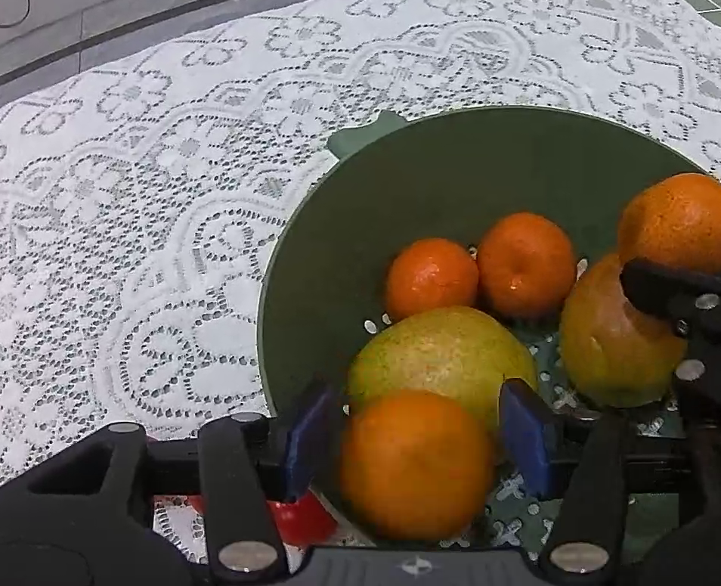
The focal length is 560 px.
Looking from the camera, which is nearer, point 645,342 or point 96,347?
point 645,342

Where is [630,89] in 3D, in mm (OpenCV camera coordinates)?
(197, -149, 362)

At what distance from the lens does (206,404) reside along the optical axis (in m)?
0.250

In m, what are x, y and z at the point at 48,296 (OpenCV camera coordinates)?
(-0.179, 0.004, 0.288)

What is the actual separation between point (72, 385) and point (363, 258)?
0.163 meters

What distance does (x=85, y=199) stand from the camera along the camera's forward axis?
12.85 inches

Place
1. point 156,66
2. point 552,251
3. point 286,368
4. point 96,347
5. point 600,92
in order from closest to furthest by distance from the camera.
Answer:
point 286,368 < point 552,251 < point 96,347 < point 600,92 < point 156,66

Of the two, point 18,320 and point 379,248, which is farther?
point 18,320

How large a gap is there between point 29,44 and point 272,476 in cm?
161.9

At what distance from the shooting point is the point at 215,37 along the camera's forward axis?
421 millimetres

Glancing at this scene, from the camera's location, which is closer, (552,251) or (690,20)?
(552,251)

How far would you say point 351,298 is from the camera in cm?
22.7

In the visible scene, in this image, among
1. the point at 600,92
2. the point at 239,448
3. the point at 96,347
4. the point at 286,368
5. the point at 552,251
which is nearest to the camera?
the point at 239,448

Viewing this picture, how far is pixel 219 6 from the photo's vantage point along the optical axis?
1.256 m

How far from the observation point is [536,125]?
22.9 centimetres

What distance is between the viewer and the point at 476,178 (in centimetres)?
24.2

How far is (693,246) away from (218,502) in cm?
15.5

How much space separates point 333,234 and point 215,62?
0.259 metres

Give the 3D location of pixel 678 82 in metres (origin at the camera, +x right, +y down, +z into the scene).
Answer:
(0.245, -0.163, 0.366)

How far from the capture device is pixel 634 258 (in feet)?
0.564

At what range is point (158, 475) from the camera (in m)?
0.095

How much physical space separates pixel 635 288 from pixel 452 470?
0.282 feet

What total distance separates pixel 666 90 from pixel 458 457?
35.8 cm
